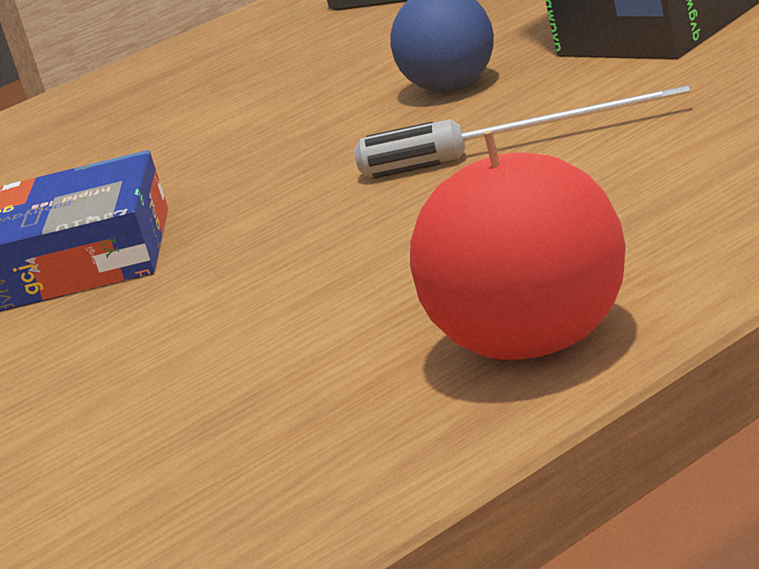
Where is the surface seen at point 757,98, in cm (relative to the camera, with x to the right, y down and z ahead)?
(13.7, -6.8, 64.8)

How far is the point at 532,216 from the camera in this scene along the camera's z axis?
0.48m

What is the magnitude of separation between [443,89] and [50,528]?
0.31m

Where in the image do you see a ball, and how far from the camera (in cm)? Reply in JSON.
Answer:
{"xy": [442, 43], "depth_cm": 71.5}

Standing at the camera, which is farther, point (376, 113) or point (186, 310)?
point (376, 113)

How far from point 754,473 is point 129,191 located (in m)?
1.46

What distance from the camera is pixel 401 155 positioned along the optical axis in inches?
25.94

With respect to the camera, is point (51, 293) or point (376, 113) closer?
point (51, 293)

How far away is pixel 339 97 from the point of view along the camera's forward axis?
30.38 inches

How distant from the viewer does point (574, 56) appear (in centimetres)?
74.2

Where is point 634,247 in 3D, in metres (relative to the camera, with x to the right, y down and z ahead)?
(0.080, -0.012, 0.558)

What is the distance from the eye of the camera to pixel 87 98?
0.87 metres

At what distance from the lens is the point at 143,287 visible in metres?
0.63

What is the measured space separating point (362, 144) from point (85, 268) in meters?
0.11

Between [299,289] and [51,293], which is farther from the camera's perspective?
[51,293]

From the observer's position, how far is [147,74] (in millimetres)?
882

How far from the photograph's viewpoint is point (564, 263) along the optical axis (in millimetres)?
476
